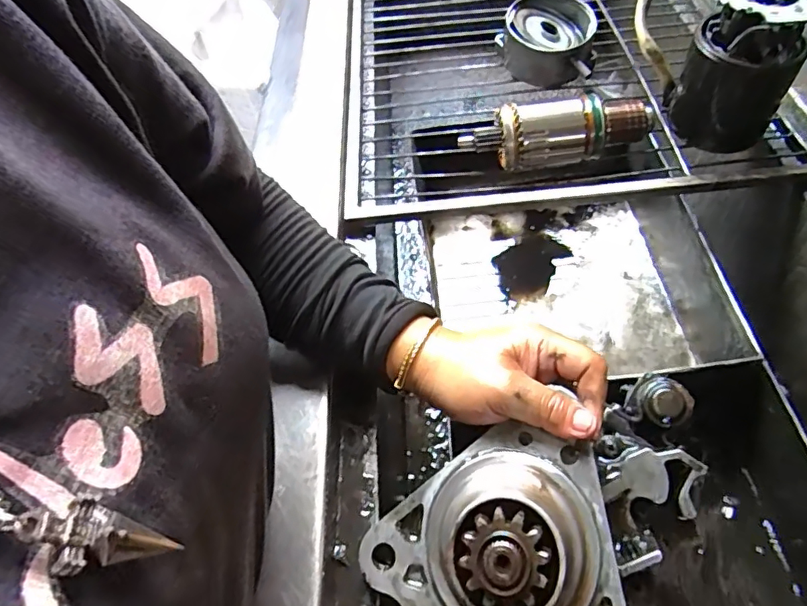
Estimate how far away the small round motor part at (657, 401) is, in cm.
35.2
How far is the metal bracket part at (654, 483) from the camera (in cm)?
32.2
